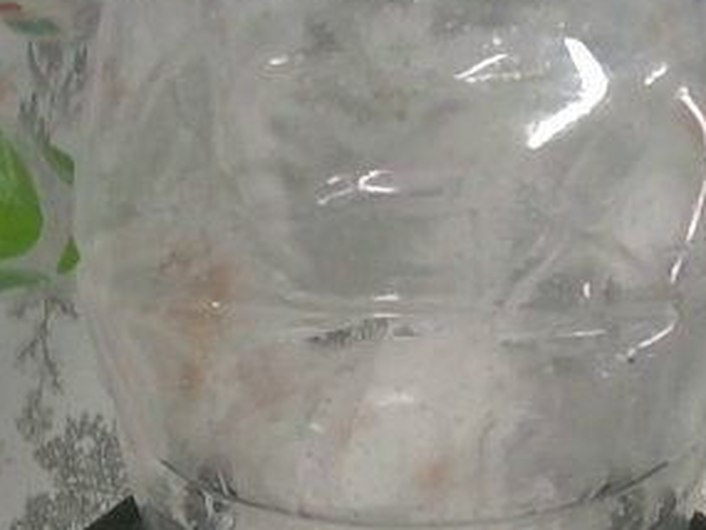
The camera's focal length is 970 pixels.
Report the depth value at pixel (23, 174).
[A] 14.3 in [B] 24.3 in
A
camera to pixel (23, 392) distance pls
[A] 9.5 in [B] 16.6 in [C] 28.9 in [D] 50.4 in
B
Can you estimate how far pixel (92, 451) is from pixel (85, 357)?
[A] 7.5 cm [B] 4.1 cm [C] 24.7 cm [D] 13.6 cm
B
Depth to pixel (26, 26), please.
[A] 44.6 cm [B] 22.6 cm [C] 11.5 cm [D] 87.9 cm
A
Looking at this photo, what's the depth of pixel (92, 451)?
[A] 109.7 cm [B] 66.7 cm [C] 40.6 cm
C
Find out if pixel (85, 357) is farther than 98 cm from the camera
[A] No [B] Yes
A
